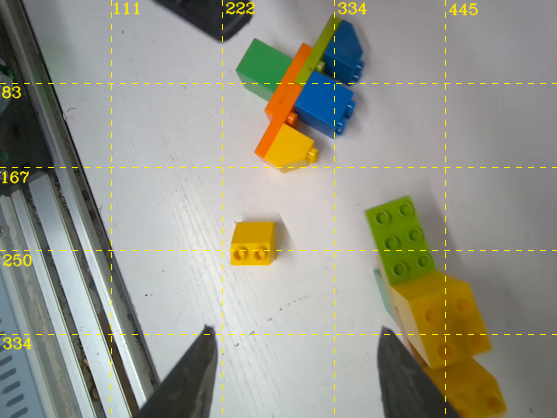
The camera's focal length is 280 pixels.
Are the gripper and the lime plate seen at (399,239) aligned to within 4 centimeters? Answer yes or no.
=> no
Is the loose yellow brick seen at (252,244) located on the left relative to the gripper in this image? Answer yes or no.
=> yes
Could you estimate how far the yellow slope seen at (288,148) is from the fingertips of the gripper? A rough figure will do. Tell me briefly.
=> Around 15 centimeters, I'd say.
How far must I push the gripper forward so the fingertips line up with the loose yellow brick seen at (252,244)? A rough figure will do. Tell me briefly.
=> Around 12 centimeters forward.
